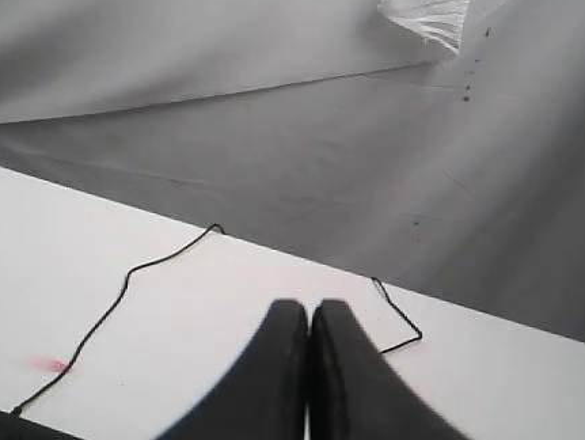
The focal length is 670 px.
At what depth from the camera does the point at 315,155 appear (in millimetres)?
1222

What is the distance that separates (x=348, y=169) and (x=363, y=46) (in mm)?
221

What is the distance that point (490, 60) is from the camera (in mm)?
1138

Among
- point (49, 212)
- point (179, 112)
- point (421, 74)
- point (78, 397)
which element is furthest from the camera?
point (179, 112)

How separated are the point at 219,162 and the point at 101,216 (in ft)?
1.84

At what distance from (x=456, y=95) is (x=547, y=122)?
167mm

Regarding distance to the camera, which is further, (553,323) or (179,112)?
(553,323)

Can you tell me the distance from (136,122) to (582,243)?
0.86 meters

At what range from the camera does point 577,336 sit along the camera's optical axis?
4.321 ft

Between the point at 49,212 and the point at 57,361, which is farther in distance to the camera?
the point at 49,212

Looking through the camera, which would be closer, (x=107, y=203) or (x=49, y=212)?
(x=49, y=212)

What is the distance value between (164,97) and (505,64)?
606mm

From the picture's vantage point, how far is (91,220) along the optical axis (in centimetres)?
69.2

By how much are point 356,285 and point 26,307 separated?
0.32 meters

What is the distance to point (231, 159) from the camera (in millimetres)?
1247

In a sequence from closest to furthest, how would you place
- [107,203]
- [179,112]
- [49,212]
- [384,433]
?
[384,433], [49,212], [107,203], [179,112]

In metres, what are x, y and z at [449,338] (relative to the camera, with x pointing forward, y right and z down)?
(0.632, 0.148, 0.111)

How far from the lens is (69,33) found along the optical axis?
3.907 feet

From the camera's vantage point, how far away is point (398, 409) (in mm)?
80

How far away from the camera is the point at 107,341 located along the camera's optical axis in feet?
1.68

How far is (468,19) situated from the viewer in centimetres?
111.8

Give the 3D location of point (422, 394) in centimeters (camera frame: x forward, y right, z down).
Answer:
(53.8, 10.4, 13.8)

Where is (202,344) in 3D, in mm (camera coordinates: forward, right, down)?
(536, -71, 98)
